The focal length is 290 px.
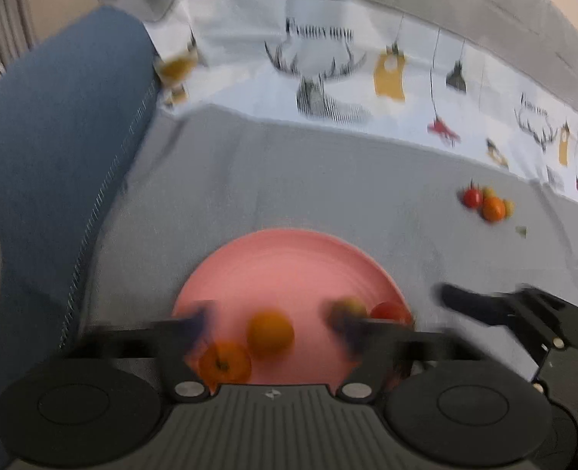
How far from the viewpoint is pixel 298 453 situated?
0.042 metres

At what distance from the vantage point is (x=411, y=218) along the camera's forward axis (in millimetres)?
324

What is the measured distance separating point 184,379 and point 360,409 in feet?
0.144

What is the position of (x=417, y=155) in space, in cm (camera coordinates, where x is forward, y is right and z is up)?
(39.4, 19.7, 12.1)

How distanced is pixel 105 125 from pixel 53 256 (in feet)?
0.485

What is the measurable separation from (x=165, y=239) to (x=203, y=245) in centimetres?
3.6

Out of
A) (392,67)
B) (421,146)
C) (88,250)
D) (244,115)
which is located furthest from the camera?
(392,67)

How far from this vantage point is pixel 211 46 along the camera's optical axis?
0.404 metres

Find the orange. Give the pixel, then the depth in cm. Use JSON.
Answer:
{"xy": [270, 333], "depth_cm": 20.2}

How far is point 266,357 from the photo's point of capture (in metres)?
0.206

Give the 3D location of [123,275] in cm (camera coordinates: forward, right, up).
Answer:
(20.9, -13.8, -3.4)

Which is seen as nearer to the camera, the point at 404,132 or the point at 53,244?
the point at 53,244

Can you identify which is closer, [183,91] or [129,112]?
[129,112]

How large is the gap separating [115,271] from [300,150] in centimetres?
26.0

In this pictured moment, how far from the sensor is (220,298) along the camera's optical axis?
8.78 inches

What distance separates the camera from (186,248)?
0.243m

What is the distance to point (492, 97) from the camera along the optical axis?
475mm

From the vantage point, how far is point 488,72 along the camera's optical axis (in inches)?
17.64
